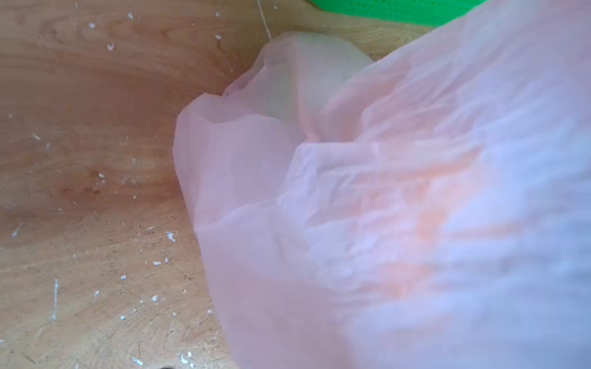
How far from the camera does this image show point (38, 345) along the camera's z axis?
0.216 metres

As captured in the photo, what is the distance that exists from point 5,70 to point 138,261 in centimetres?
13.7

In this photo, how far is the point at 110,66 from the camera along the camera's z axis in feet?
0.852

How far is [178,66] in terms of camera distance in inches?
11.07

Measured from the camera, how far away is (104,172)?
0.247 metres

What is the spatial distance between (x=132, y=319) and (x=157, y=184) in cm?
8.2

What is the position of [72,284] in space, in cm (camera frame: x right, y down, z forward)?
(-13.3, 5.6, 22.9)

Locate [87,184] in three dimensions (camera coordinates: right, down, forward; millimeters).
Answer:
(-132, -1, 241)

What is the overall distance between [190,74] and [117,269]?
139 millimetres

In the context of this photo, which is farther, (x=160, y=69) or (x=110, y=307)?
(x=160, y=69)

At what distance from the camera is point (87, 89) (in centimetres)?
25.1

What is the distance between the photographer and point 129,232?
9.73 inches

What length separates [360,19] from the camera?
36.9 cm

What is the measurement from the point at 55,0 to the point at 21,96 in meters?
0.068

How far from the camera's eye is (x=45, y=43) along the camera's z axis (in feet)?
0.800

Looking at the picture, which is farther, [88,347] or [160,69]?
[160,69]

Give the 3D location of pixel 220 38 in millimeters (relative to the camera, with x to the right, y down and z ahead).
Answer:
(-59, -110, 300)

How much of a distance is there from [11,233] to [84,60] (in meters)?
0.113

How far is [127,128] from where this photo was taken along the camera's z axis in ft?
0.845

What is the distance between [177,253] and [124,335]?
2.16 inches
